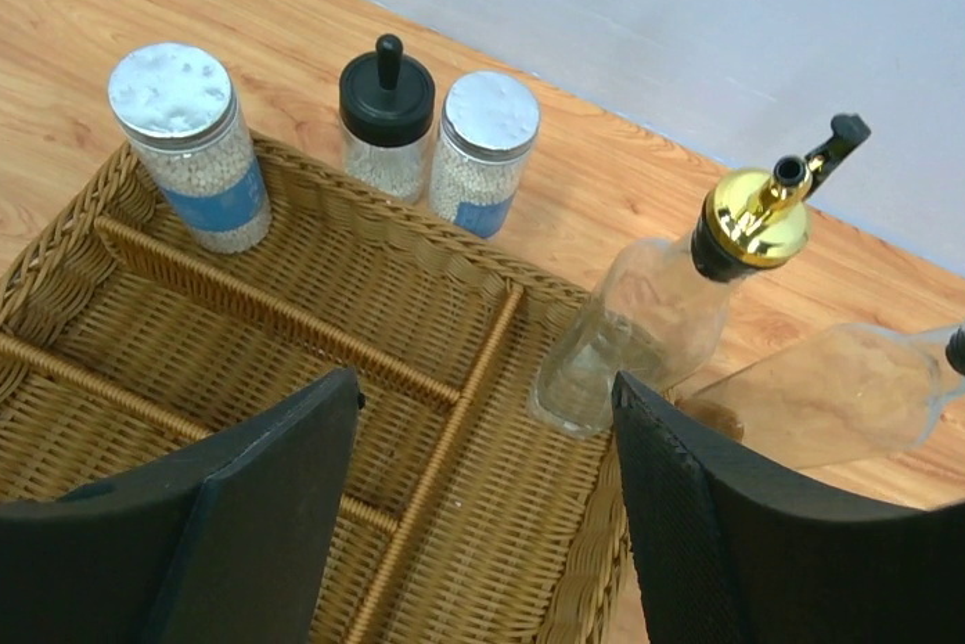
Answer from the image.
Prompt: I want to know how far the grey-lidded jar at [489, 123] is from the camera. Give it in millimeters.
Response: 339 mm.

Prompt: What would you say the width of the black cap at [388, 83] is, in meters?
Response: 0.065 m.

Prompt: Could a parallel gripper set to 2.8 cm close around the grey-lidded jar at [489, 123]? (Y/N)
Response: N.

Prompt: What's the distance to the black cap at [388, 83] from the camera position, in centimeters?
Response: 37.4 cm.

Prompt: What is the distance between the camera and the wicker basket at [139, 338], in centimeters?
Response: 39.4 cm.

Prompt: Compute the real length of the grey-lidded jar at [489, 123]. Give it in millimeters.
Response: 101 mm.

